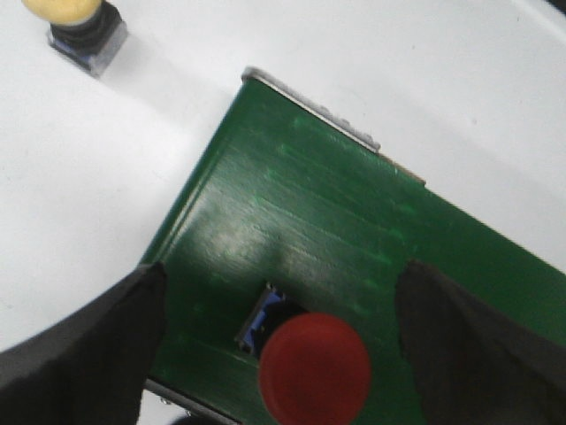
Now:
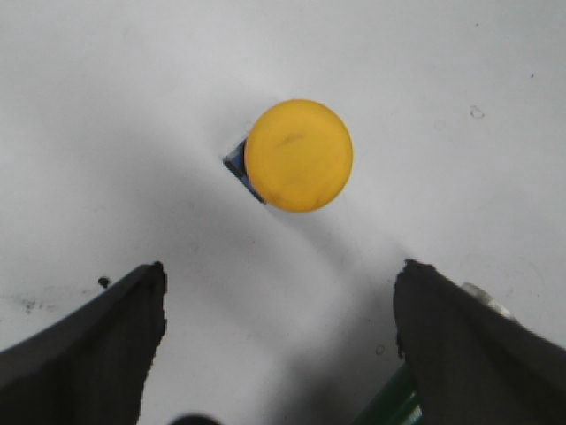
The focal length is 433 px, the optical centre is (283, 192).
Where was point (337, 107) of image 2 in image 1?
out of view
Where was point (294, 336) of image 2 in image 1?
[158, 184]
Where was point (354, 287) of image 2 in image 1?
[200, 136]
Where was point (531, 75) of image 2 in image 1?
out of view
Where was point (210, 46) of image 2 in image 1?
out of view
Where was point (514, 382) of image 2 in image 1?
on the gripper
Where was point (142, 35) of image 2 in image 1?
out of view
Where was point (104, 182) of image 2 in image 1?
out of view
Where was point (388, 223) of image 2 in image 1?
[216, 79]
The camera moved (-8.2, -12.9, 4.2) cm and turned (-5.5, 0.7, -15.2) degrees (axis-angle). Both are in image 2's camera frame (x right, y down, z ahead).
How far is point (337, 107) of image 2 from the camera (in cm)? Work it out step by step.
In image 1: out of view, so can't triangulate
Estimated depth ≈ 22.9 cm
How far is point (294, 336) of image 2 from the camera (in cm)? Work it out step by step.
In image 1: (158, 184)
Lens distortion: small
Without the rotation = (158, 184) rotated by (5.5, -0.7, 15.2) degrees = (163, 109)
Shift in y = 109 − 336 = -227 px
Pixels from centre = 109 − 192 = -83 px
Depth = (focal length × move down − pixels from centre × move ahead) ÷ shift = (433 × (-12.9) − (-83) × 4.2) ÷ (-227) = (-5585.7 − (-348.6)) ÷ (-227) = -5237.1 ÷ (-227) = 23.1 cm
